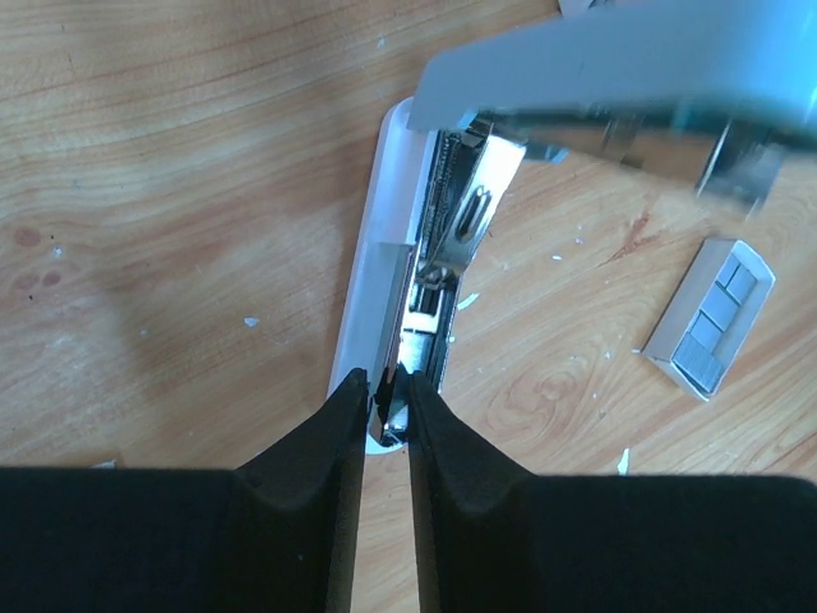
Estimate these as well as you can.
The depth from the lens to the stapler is 0.07 metres.
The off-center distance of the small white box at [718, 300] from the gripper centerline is 0.13 metres right.
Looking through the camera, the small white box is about 0.22 metres away.
